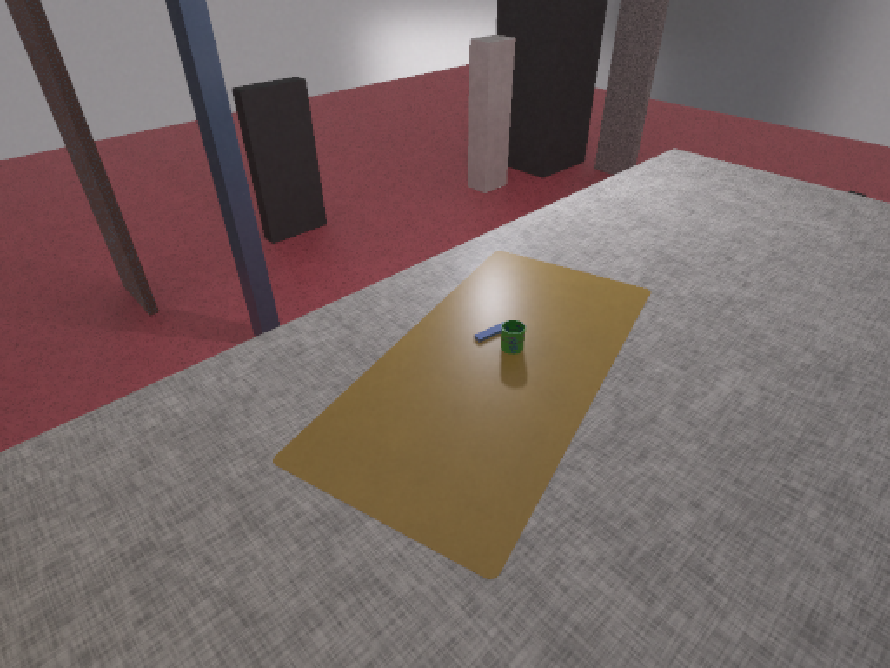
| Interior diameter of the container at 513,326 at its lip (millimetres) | 34 |
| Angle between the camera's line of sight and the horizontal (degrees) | 37 |
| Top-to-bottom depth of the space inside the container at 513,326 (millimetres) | 38 |
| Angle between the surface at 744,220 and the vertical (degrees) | 90 |
